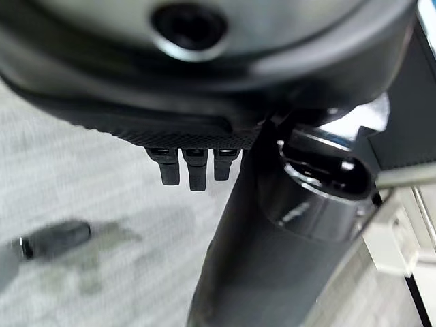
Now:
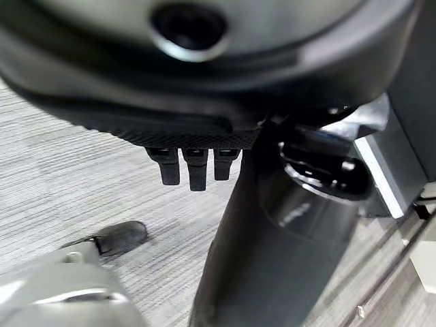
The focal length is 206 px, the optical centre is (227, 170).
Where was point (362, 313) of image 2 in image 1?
hidden
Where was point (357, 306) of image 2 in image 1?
hidden
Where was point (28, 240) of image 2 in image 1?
out of view
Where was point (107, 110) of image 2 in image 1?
on the gripper
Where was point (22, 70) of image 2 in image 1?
on the gripper
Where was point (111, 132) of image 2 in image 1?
on the gripper
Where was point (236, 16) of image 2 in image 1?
on the gripper
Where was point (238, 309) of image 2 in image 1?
moved
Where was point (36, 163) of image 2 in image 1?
out of view
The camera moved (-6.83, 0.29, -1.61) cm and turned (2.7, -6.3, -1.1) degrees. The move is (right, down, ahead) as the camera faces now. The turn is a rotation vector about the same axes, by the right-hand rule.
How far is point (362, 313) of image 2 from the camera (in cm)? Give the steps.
In image 1: hidden, so can't triangulate
Estimated depth ≈ 80.6 cm
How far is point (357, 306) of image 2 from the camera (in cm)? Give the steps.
In image 1: hidden, so can't triangulate
Estimated depth ≈ 80.7 cm
